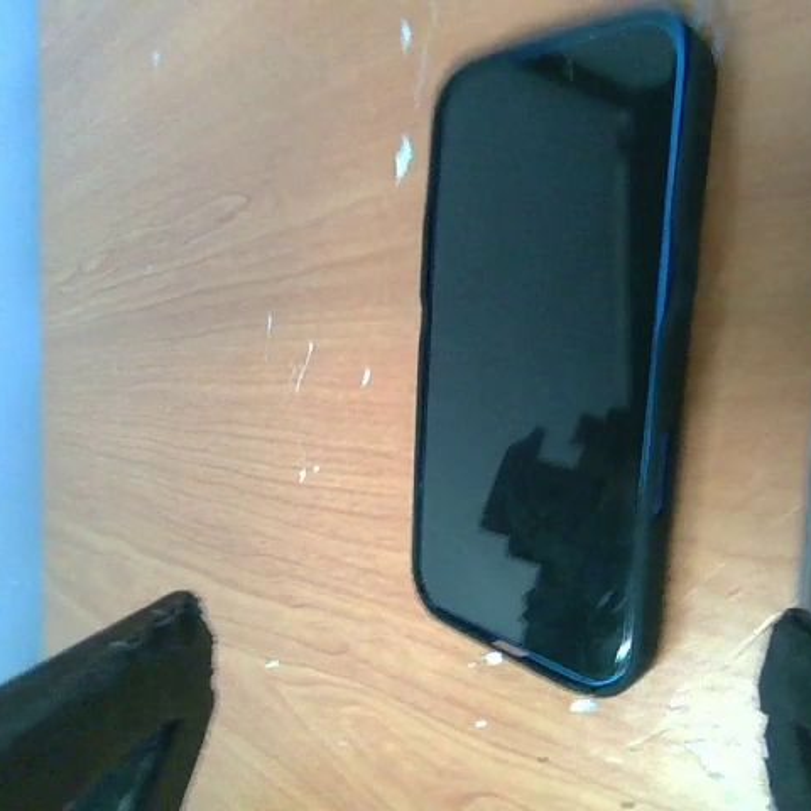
To line the gripper up with the phone at <573, 134>, it needs to move 0.019 meters to the right.
In camera coordinates, the phone at <573, 134> has a depth of 0.152 meters.
